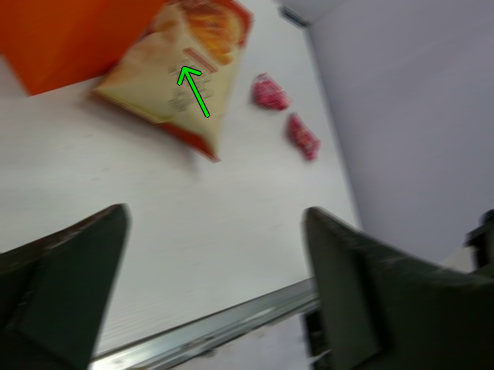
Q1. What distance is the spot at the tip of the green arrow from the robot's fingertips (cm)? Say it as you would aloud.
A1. Thirty-one centimetres.

